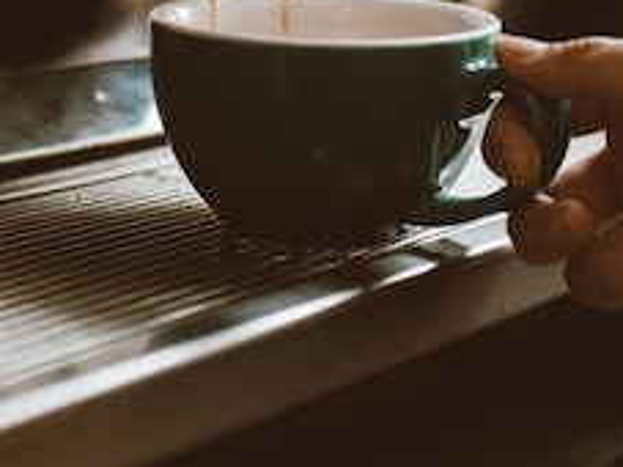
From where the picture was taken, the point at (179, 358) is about 579 mm away.
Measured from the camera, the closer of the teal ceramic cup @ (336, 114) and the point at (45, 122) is the teal ceramic cup @ (336, 114).
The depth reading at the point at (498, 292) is 670 mm.
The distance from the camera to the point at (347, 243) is 652 mm.
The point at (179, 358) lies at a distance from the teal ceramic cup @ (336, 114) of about 85 mm.
